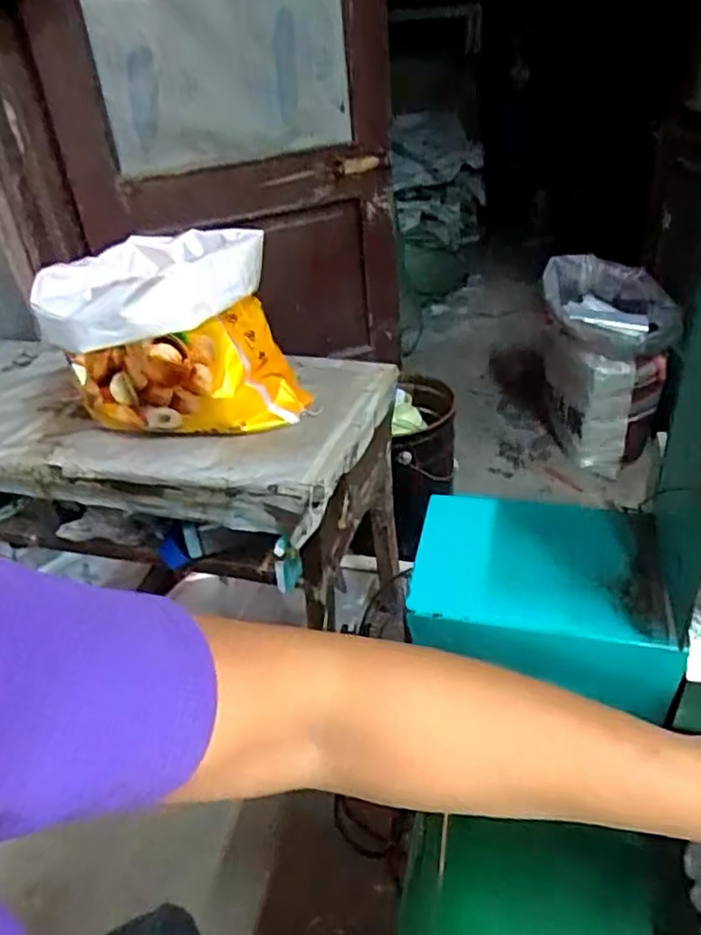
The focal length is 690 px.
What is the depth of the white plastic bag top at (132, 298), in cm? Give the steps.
Edges: (30, 307), (263, 256)
Actual span ≈ 34.8 cm
Apparent span = √((263 − 30)² + (307 − 256)²) = 239 px
Distance = focal length × actual span / apparent span = 690 × 34.8 / 239 = 100.5 cm
